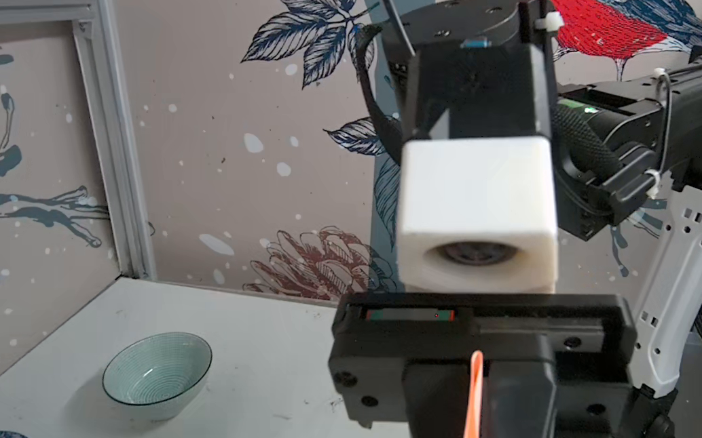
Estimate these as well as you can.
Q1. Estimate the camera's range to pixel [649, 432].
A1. 429 millimeters

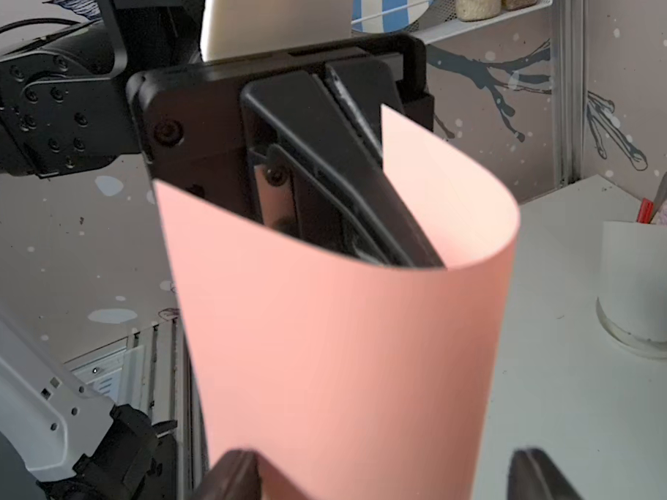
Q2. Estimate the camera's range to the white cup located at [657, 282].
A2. 492 millimeters

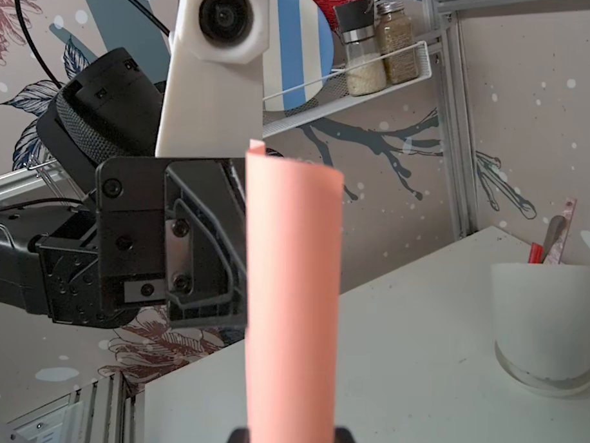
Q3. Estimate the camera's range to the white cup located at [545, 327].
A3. 487 millimeters

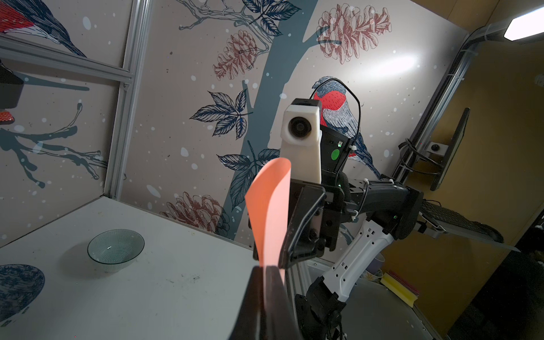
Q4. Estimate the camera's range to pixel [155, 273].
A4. 512 millimeters

